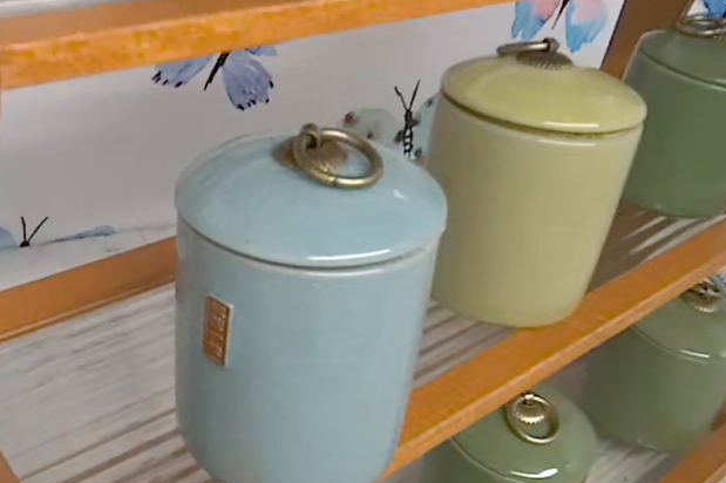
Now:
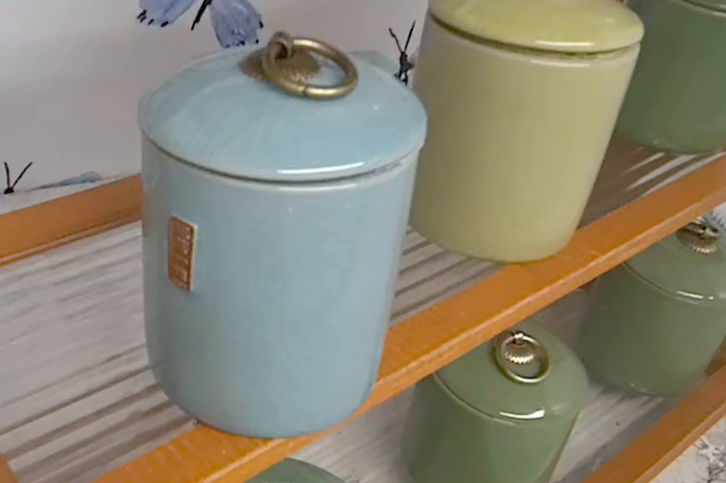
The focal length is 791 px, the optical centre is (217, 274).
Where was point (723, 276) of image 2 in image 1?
[725, 334]
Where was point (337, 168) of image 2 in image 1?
[365, 254]
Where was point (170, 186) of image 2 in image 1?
[206, 268]
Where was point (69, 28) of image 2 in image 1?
[87, 89]
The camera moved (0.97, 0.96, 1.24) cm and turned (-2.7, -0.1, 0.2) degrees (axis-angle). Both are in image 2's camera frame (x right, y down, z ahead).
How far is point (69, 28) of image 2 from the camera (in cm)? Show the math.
Same point in image 1: (87, 89)
Lens distortion: small, but non-square pixels can throw off triangulation
Depth by eye ≈ 55.2 cm
